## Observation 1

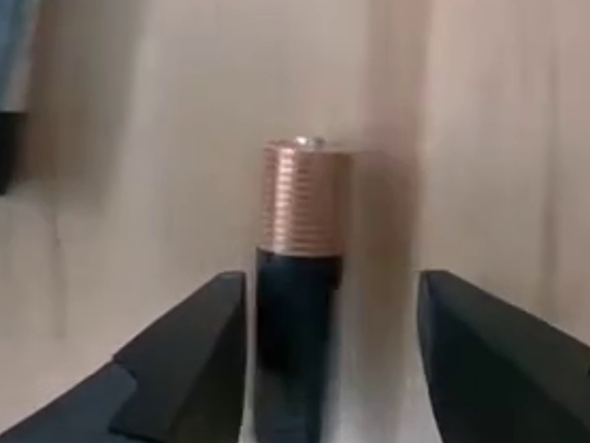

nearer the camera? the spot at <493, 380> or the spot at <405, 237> The spot at <493, 380>
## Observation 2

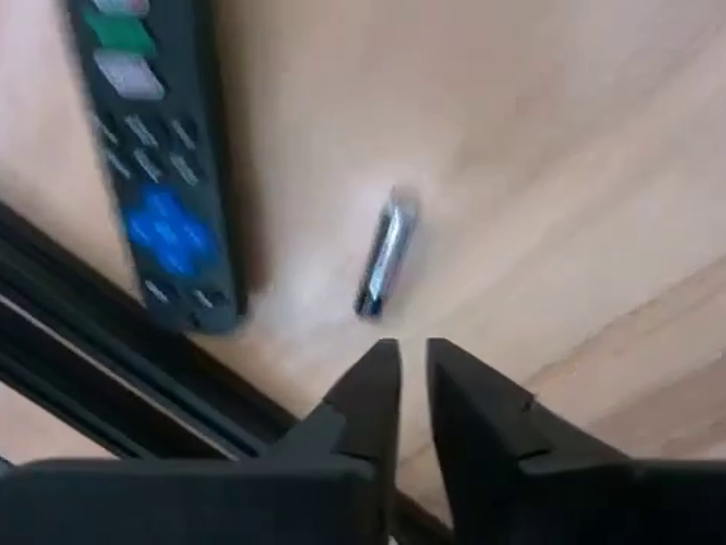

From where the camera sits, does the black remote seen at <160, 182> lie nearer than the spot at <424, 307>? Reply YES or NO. YES
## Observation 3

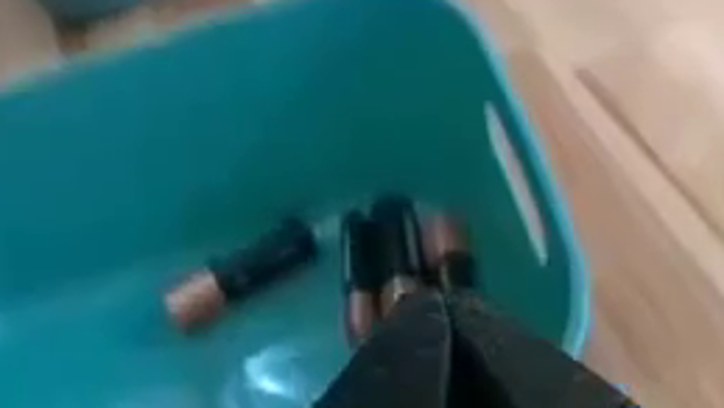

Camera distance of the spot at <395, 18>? 248 mm
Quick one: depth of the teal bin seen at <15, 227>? 285 mm
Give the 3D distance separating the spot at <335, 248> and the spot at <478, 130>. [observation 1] 31 mm
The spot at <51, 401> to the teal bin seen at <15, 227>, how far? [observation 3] 55 mm
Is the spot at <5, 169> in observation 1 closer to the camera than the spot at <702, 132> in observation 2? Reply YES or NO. YES
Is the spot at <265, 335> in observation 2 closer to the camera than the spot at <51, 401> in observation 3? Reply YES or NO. YES
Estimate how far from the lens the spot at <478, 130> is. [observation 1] 111 mm
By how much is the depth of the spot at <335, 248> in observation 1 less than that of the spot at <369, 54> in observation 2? 35 mm
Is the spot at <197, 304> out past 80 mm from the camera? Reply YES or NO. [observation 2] YES
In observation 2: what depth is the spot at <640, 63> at 124 mm
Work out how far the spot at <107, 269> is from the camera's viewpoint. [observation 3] 300 mm
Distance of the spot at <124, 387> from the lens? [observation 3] 279 mm
